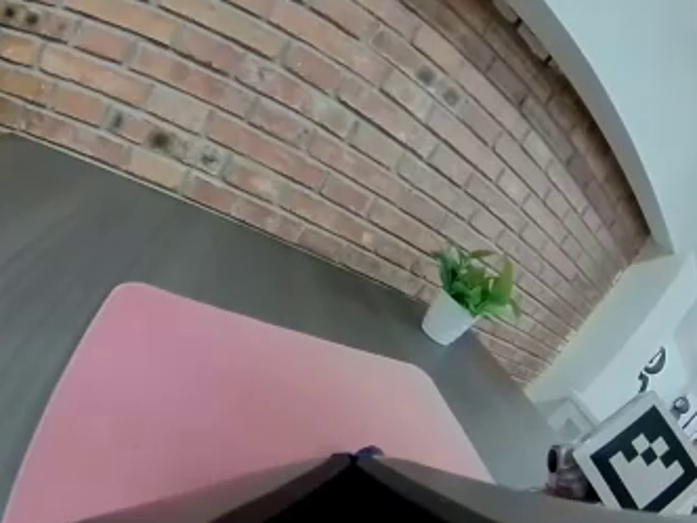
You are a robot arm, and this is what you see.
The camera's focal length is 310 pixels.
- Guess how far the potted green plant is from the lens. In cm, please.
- ~62.6 centimetres
